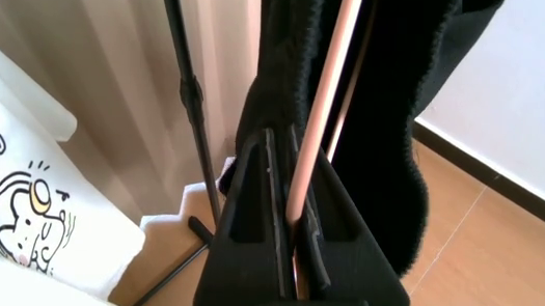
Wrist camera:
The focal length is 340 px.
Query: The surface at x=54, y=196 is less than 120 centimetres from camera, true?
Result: yes
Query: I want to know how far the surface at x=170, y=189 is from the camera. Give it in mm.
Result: roughly 1197 millimetres
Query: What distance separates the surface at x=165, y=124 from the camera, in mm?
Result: roughly 947 millimetres
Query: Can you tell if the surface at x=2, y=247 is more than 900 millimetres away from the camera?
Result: no
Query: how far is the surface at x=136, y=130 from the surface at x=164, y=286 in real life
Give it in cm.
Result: roughly 55.0 centimetres
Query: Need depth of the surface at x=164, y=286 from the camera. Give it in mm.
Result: roughly 1093 millimetres
